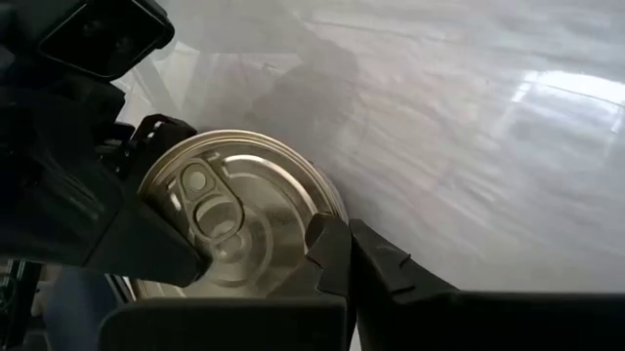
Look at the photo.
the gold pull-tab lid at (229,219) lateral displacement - left by 1.8 inches
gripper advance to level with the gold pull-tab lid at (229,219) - 0.7 inches
